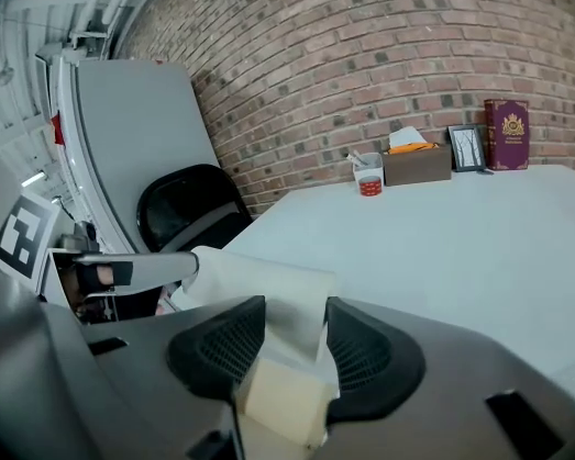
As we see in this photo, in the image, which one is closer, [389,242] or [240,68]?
[389,242]

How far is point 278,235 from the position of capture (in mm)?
407

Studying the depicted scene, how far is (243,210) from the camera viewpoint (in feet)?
2.564

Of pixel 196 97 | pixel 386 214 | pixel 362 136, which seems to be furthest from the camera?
pixel 196 97

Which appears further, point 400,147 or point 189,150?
point 189,150

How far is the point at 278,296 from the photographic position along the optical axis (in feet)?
0.358

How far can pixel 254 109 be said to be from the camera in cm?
58.7

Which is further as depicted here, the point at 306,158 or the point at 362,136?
the point at 306,158

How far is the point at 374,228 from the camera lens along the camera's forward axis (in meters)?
0.300

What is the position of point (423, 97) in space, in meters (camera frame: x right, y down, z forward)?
(0.429, -0.413, 0.326)

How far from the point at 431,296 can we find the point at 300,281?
0.562 ft

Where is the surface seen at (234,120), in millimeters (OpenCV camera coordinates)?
(-250, -499, 652)

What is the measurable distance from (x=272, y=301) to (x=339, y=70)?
66.5 centimetres

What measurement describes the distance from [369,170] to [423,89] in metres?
0.342

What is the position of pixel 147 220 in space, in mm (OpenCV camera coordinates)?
(-435, -22, 436)

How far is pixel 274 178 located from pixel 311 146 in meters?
0.232

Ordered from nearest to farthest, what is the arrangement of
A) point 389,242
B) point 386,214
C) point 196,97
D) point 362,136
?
point 389,242
point 386,214
point 362,136
point 196,97

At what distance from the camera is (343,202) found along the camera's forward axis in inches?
17.77

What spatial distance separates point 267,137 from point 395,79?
1.734 ft

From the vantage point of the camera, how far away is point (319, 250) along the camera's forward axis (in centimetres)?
30.3

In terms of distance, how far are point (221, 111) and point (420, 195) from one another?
2.859ft

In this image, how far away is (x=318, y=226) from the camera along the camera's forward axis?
15.06 inches

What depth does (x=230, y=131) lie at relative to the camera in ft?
2.269
